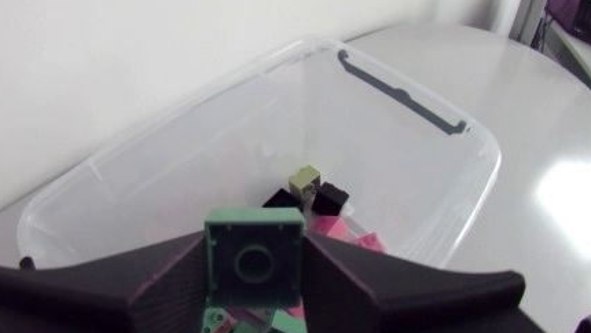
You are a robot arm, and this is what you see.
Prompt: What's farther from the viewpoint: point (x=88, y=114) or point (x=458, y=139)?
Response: The more distant is point (x=88, y=114).

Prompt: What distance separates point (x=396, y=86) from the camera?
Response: It's about 9.2in away.

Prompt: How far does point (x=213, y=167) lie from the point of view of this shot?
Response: Close to 9.8in.

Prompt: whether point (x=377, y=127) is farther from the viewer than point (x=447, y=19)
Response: no

